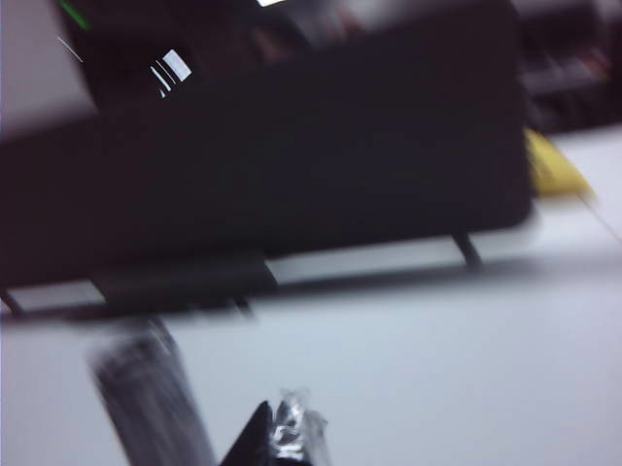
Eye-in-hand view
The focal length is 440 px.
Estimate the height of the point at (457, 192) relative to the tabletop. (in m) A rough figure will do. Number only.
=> 0.10
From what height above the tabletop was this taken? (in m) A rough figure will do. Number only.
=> 0.28
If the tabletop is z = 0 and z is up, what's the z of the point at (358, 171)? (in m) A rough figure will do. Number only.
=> 0.16
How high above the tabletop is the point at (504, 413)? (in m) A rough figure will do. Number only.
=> 0.00
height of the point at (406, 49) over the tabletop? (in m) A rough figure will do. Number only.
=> 0.31
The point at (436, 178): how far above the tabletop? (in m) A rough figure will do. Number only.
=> 0.13
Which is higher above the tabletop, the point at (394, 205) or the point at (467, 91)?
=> point at (467, 91)
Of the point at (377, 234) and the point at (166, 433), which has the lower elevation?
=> point at (377, 234)
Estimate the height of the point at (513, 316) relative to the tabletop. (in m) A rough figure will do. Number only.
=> 0.00
